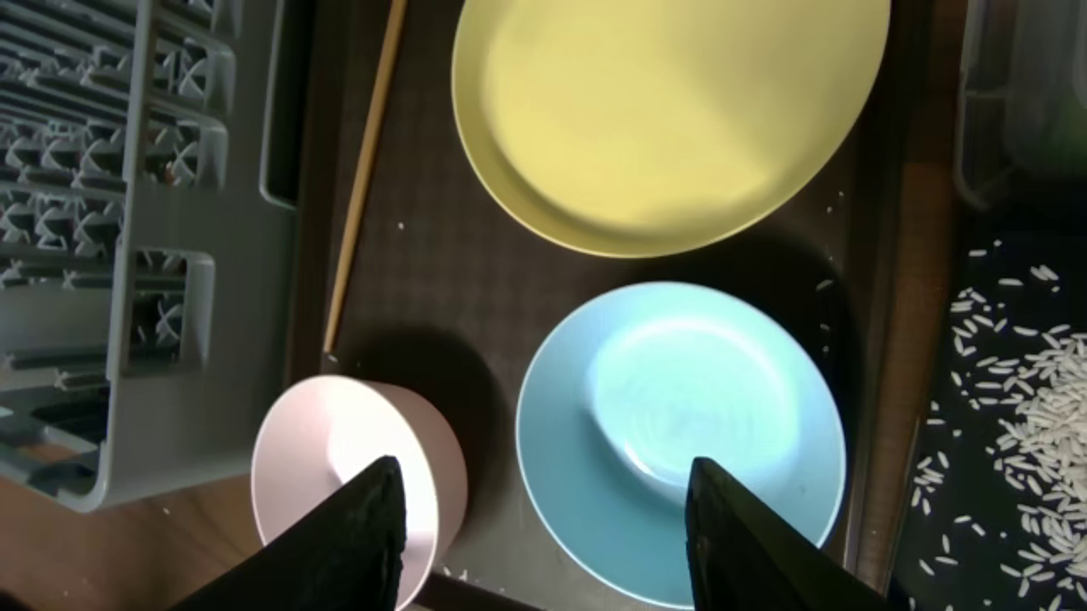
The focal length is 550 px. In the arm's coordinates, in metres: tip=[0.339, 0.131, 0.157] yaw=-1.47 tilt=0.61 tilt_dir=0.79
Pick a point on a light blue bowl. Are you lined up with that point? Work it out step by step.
Light blue bowl: at (670, 381)
Spot straight below the gripper: (688, 393)
Gap right in the image ~ -0.009 m
Gap up in the image ~ 0.005 m
Image right, in the arm's axes = (cos(yaw), sin(yaw)) = (cos(-1.47), sin(-1.47)) = (0.101, -0.995)
Image up, in the arm's axes = (-sin(yaw), cos(yaw)) = (0.995, 0.101)
Move = gap right * image right + gap up * image up = -0.009 * (0.101, -0.995) + 0.005 * (0.995, 0.101) = (0.004, 0.009) m
Target = tip + move = (0.339, 0.131) + (0.004, 0.009) = (0.343, 0.140) m
Distance to move = sqrt(0.004**2 + 0.009**2) = 0.010 m
Lined up (within 0.02 m)? 0.010 < 0.02, so yes
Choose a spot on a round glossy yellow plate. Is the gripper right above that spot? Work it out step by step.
Round glossy yellow plate: at (658, 112)
Spot straight below the gripper: (688, 393)
Gap right in the image ~ -0.012 m
Gap up in the image ~ 0.126 m
Image right, in the arm's axes = (cos(yaw), sin(yaw)) = (cos(-1.47), sin(-1.47)) = (0.101, -0.995)
Image up, in the arm's axes = (-sin(yaw), cos(yaw)) = (0.995, 0.101)
Move = gap right * image right + gap up * image up = -0.012 * (0.101, -0.995) + 0.126 * (0.995, 0.101) = (0.124, 0.025) m
Target = tip + move = (0.339, 0.131) + (0.124, 0.025) = (0.463, 0.156) m
Distance to move = sqrt(0.124**2 + 0.025**2) = 0.126 m
Lined up (within 0.02 m)? 0.126 >= 0.02, so no
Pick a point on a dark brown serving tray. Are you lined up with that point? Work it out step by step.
Dark brown serving tray: at (466, 287)
Spot straight below the gripper: (688, 393)
Gap right in the image ~ -0.114 m
Gap up in the image ~ 0.049 m
Image right, in the arm's axes = (cos(yaw), sin(yaw)) = (cos(-1.47), sin(-1.47)) = (0.101, -0.995)
Image up, in the arm's axes = (-sin(yaw), cos(yaw)) = (0.995, 0.101)
Move = gap right * image right + gap up * image up = -0.114 * (0.101, -0.995) + 0.049 * (0.995, 0.101) = (0.037, 0.118) m
Target = tip + move = (0.339, 0.131) + (0.037, 0.118) = (0.376, 0.249) m
Distance to move = sqrt(0.037**2 + 0.118**2) = 0.124 m
Lined up (within 0.02 m)? 0.124 >= 0.02, so no
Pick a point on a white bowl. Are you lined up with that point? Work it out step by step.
White bowl: at (342, 421)
Spot straight below the gripper: (688, 393)
Gap right in the image ~ -0.186 m
Gap up in the image ~ -0.025 m
Image right, in the arm's axes = (cos(yaw), sin(yaw)) = (cos(-1.47), sin(-1.47)) = (0.101, -0.995)
Image up, in the arm's axes = (-sin(yaw), cos(yaw)) = (0.995, 0.101)
Move = gap right * image right + gap up * image up = -0.186 * (0.101, -0.995) + (-0.025) * (0.995, 0.101) = (-0.044, 0.183) m
Target = tip + move = (0.339, 0.131) + (-0.044, 0.183) = (0.295, 0.314) m
Distance to move = sqrt((-0.044)**2 + 0.183**2) = 0.188 m
Lined up (within 0.02 m)? 0.188 >= 0.02, so no
